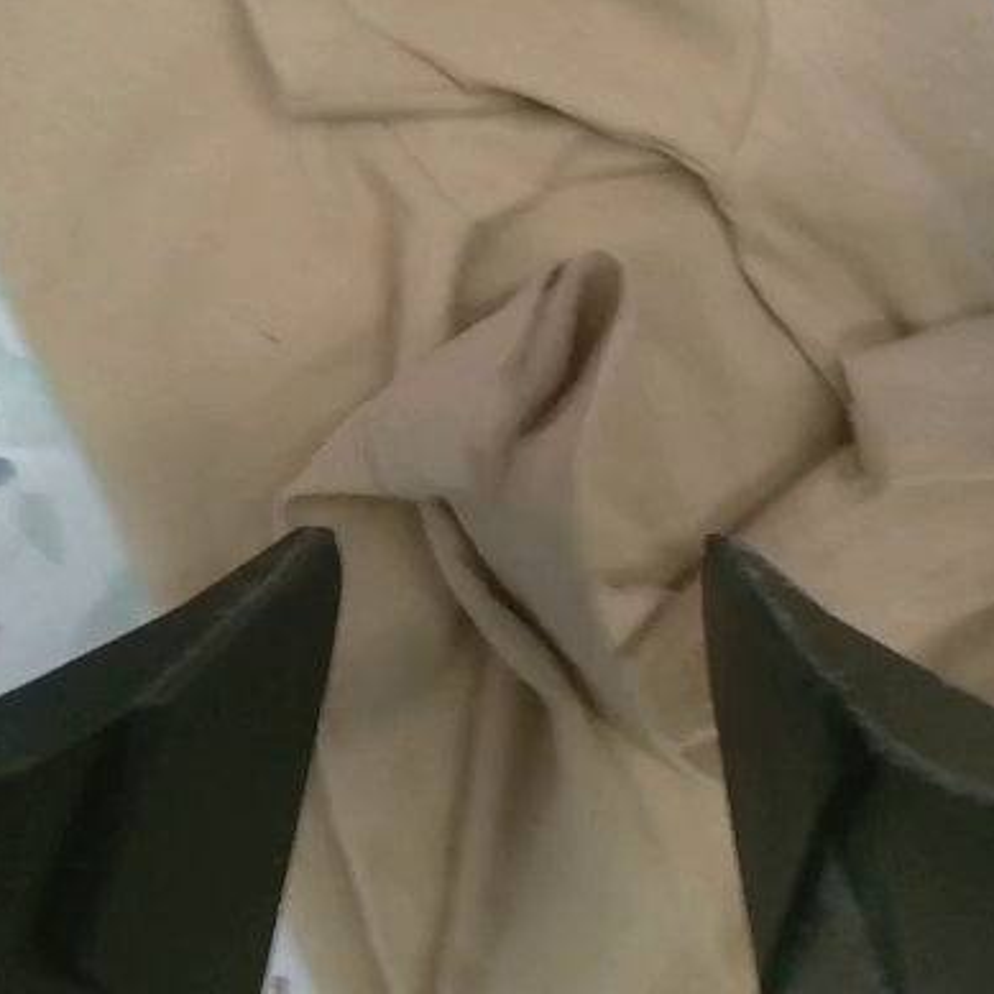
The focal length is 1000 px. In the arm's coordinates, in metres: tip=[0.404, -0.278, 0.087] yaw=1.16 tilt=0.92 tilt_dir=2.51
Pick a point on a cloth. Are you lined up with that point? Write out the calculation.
Cloth: at (519, 164)
Spot straight below the gripper: (455, 524)
Offset right in the image ~ 0.016 m
Offset up in the image ~ 0.078 m
Image right, in the arm's axes = (cos(yaw), sin(yaw)) = (cos(1.16), sin(1.16)) = (0.399, 0.917)
Image up, in the arm's axes = (-sin(yaw), cos(yaw)) = (-0.917, 0.399)
Move = offset right * image right + offset up * image up = 0.016 * (0.399, 0.917) + 0.078 * (-0.917, 0.399) = (-0.065, 0.046) m
Target = tip + move = (0.404, -0.278) + (-0.065, 0.046) = (0.339, -0.232) m
Distance to move = sqrt((-0.065)**2 + 0.046**2) = 0.080 m
Lined up (within 0.02 m)? 0.080 >= 0.02, so no
